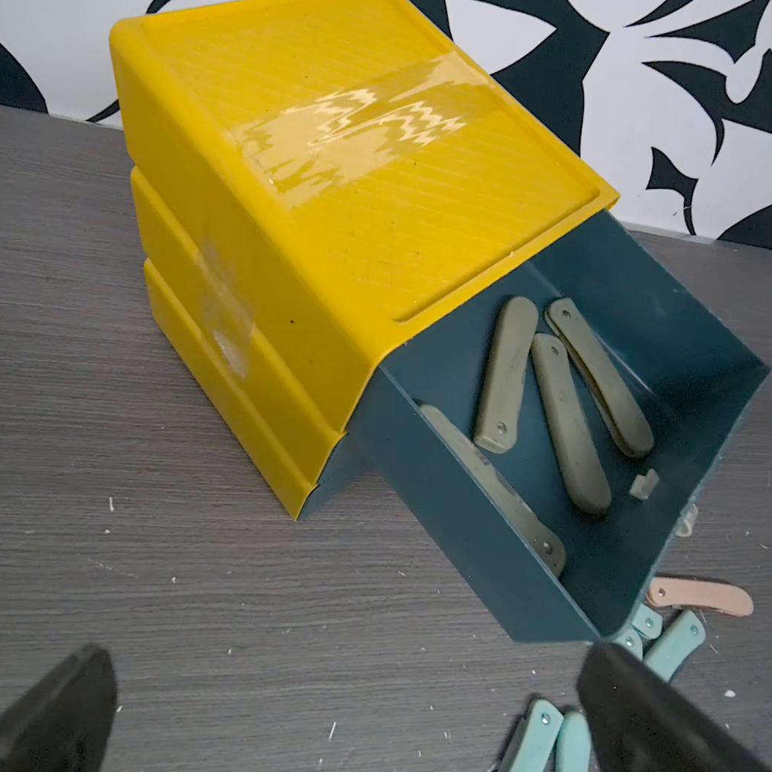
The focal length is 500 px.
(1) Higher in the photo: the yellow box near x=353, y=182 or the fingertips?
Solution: the yellow box near x=353, y=182
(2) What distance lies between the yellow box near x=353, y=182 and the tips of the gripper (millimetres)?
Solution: 186
